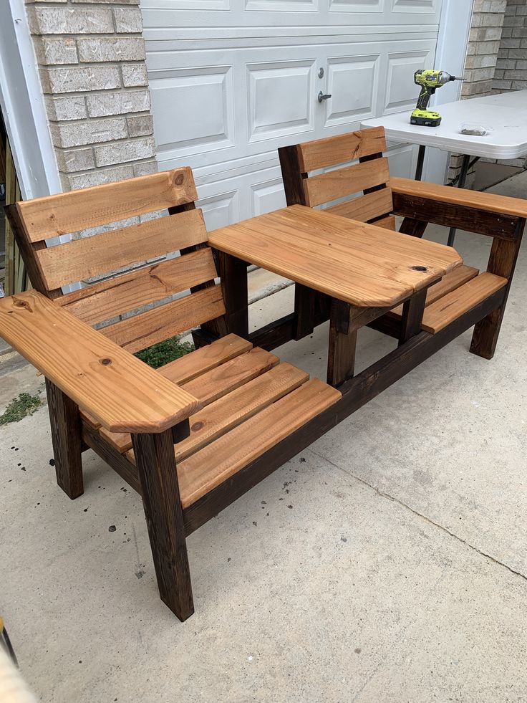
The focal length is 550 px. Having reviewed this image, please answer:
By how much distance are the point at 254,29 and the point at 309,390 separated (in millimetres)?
2263

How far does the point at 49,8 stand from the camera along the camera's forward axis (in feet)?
6.54

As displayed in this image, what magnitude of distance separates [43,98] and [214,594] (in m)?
1.90

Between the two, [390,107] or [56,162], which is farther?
[390,107]

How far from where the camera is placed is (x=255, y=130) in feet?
10.5

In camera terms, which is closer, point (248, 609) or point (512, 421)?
point (248, 609)

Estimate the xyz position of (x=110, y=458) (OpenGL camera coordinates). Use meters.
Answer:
(-0.43, -0.30, -1.56)

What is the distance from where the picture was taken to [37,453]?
6.76 ft

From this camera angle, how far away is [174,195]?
1744mm

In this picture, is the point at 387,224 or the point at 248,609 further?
the point at 387,224

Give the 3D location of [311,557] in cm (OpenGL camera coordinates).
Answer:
(14, -62, -165)

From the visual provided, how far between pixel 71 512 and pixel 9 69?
5.58ft

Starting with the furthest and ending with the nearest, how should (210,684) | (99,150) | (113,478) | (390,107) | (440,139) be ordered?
(390,107) > (440,139) > (99,150) > (113,478) > (210,684)

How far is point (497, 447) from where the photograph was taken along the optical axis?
2086mm

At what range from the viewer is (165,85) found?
267 cm

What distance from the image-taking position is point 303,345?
8.98 feet

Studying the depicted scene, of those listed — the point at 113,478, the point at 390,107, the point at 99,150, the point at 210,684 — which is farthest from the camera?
the point at 390,107

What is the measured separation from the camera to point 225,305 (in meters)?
1.96

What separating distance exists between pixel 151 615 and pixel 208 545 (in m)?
0.27

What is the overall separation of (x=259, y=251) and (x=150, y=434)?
79 cm

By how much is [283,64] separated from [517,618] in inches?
118

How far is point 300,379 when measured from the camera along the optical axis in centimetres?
174

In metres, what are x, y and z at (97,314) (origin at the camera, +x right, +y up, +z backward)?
(-0.48, 0.11, -1.61)
